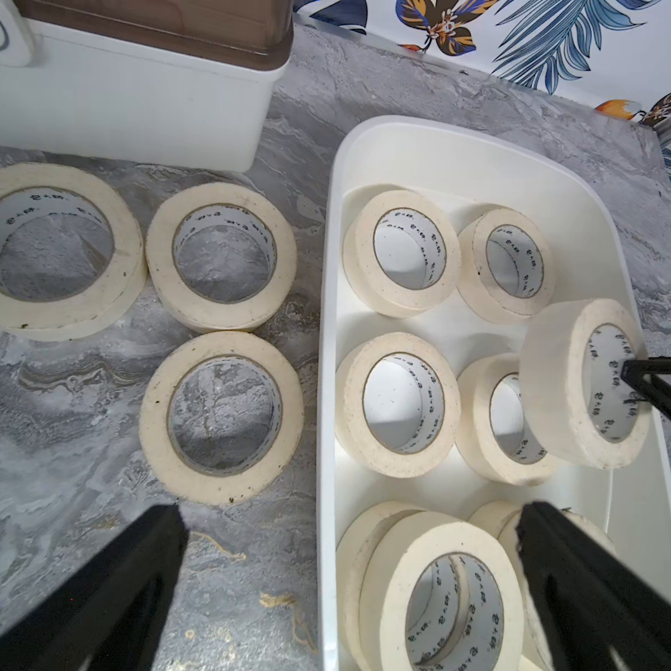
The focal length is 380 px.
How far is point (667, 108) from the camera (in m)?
0.653
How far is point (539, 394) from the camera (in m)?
0.297
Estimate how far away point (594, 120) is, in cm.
60.1
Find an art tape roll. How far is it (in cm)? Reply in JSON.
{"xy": [410, 261], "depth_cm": 40.5}
